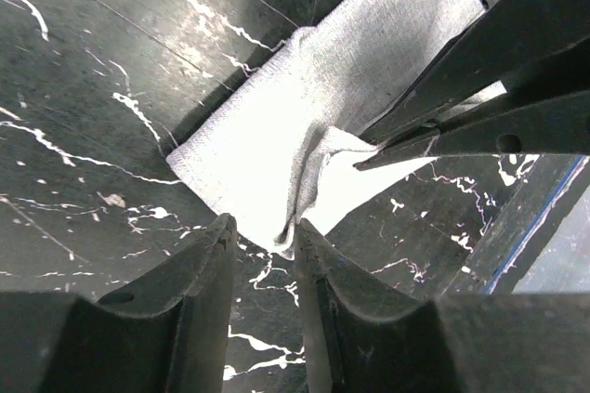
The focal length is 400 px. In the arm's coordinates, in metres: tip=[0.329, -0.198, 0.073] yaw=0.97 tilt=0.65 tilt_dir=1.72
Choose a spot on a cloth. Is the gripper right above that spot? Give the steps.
Cloth: pixel (269, 155)
Going straight down, the gripper lands at: (211, 170)
Offset right in the picture: about 0.030 m
Offset up in the picture: about 0.002 m
Picture right, in the arm's axes = (cos(yaw), sin(yaw)) = (cos(0.97), sin(0.97)) = (0.565, 0.825)
Picture up, in the arm's axes = (-sin(yaw), cos(yaw)) = (-0.825, 0.565)
Move = offset right * picture right + offset up * picture up = 0.030 * (0.565, 0.825) + 0.002 * (-0.825, 0.565) = (0.015, 0.026) m
Goal = tip + move = (0.329, -0.198) + (0.015, 0.026) = (0.344, -0.172) m
Length of the move = sqrt(0.015^2 + 0.026^2) = 0.030 m
Lined up (within 0.02 m)? 0.030 >= 0.02, so no
